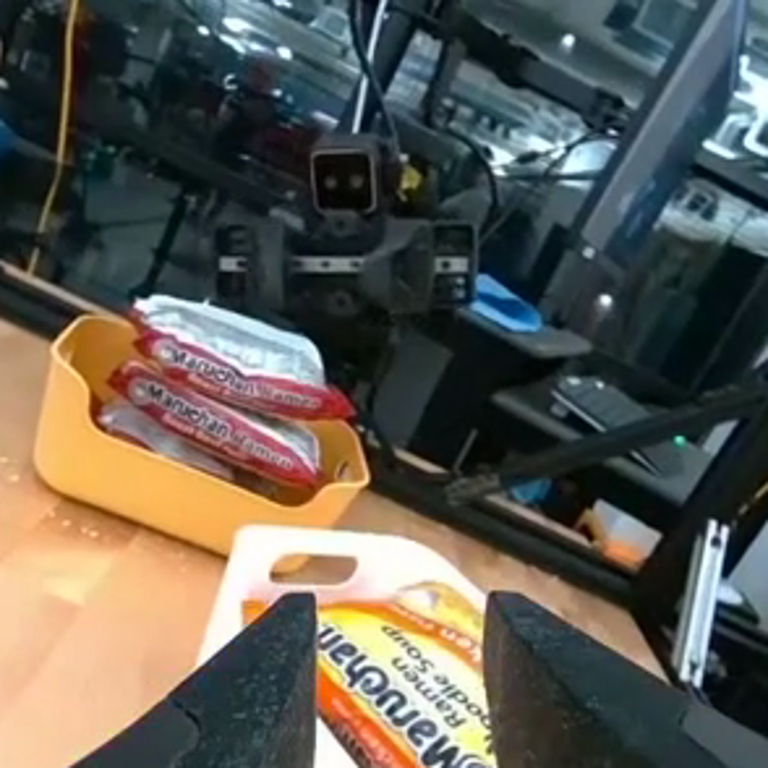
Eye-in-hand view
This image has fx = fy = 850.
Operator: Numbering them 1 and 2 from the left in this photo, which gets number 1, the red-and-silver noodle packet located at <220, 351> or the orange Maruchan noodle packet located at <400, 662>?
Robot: the red-and-silver noodle packet
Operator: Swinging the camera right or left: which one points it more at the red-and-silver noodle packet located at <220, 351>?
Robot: left
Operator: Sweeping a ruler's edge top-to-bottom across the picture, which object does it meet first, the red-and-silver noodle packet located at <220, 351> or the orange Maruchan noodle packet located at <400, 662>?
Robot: the red-and-silver noodle packet
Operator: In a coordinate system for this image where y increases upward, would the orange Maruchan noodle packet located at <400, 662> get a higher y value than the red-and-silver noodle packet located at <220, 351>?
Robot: no
